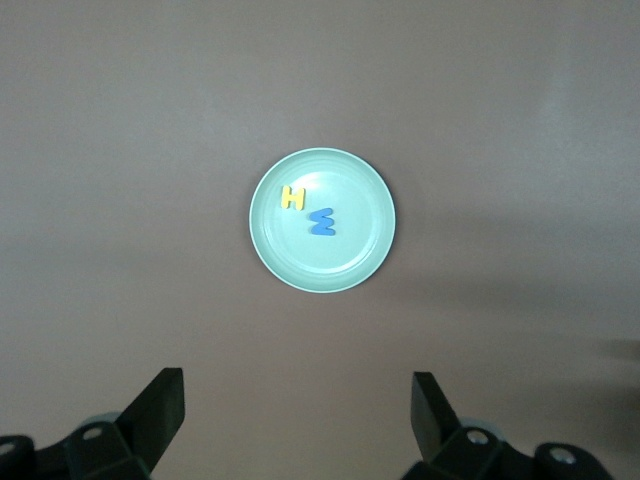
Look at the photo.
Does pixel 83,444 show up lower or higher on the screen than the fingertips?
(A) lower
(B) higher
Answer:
A
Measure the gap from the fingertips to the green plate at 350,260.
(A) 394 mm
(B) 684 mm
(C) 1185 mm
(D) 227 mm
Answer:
A
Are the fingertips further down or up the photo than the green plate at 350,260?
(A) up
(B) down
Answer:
B
